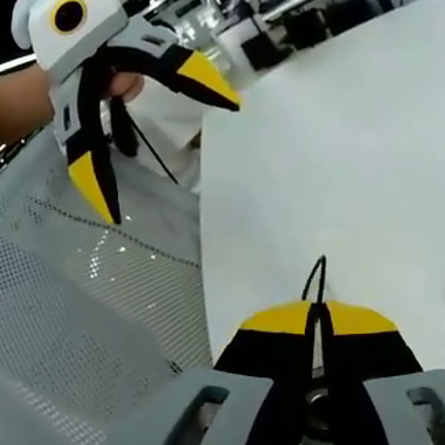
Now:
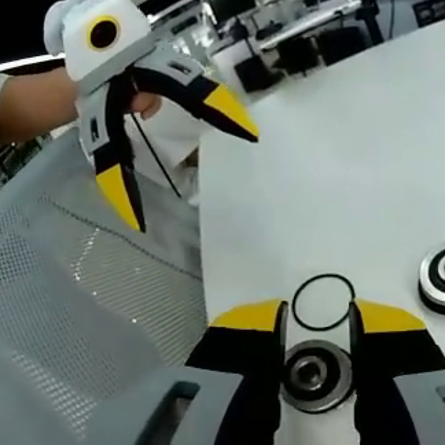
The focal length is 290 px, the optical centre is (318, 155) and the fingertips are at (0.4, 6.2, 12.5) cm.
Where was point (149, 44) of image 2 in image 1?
[120, 21]
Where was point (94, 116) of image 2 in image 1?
[66, 103]
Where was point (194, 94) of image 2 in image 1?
[167, 65]
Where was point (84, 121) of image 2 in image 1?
[58, 111]
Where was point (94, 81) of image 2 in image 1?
[65, 67]
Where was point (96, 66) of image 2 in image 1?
[66, 51]
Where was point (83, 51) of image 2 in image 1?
[49, 37]
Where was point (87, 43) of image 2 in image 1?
[52, 27]
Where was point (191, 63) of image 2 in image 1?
[166, 35]
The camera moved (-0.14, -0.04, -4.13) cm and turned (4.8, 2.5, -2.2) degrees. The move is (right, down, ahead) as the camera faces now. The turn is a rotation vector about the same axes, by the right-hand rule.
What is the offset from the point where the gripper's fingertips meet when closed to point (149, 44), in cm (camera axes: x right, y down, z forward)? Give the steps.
Match in image 1: (120, 21)
Lens distortion: too large to triangulate
Depth ≈ 19.7 cm
Right of the camera ≈ -14.0 cm
Down from the camera ≈ -9.2 cm
From the fingertips = (right, down, depth) − fingertips = (-14.0, -9.2, 19.7) − (0.4, 6.2, 12.5) = (-14.4, -15.4, 7.2) cm
Between the fingers? no
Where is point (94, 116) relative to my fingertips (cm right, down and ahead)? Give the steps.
Match in image 1: (66, 103)
Lens distortion: too large to triangulate
Depth ≈ 17.1 cm
Right of the camera ≈ -17.2 cm
Down from the camera ≈ -3.0 cm
From the fingertips = (right, down, depth) − fingertips = (-17.2, -3.0, 17.1) − (0.4, 6.2, 12.5) = (-17.6, -9.2, 4.6) cm
Between the fingers? no
